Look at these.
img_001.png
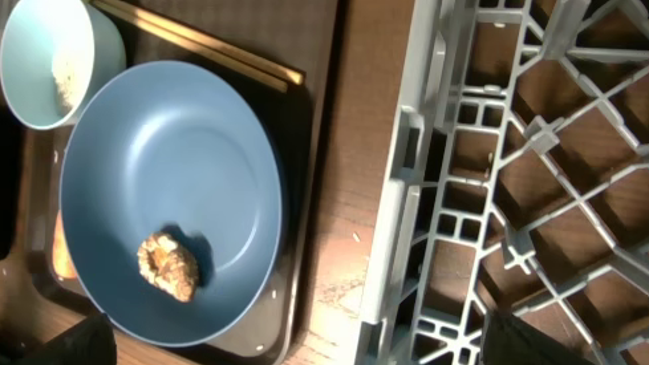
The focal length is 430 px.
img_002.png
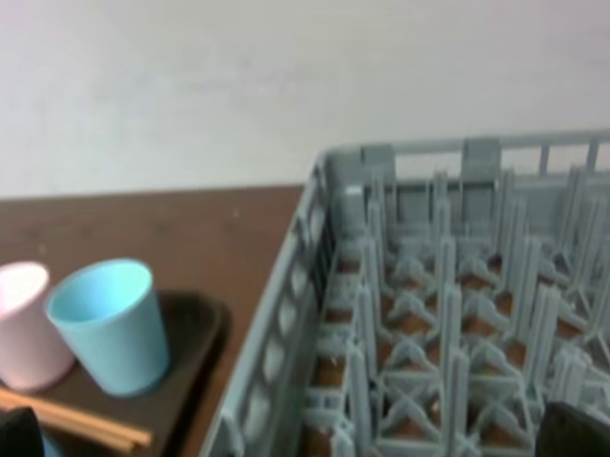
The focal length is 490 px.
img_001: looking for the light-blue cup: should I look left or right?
left
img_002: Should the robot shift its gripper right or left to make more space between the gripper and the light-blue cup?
right
